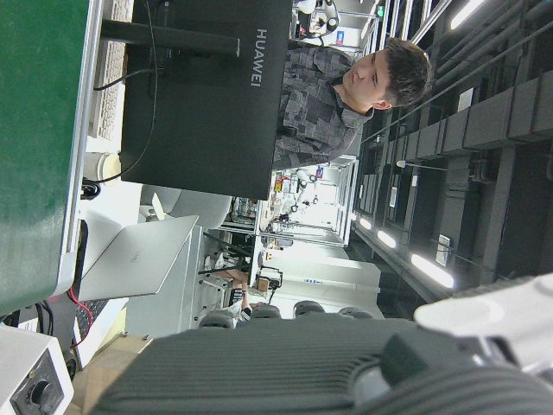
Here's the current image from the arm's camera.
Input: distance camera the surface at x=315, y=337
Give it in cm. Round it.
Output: 10 cm
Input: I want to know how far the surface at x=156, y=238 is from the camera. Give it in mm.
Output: 918 mm
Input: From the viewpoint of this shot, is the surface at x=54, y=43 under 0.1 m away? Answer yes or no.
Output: No
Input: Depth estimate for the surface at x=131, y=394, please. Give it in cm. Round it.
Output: 8 cm
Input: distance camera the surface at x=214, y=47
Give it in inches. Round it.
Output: 28 in
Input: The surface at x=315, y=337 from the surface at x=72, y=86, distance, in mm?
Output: 332 mm
